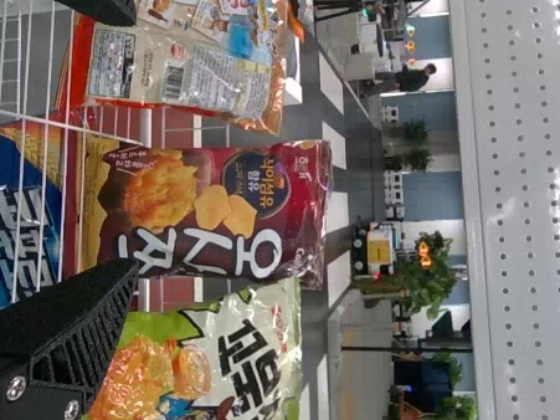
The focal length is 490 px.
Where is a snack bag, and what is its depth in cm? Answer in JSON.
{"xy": [194, 211], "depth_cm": 44.5}
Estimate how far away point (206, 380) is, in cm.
41.5
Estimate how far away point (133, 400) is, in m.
0.38
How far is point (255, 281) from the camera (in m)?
0.49
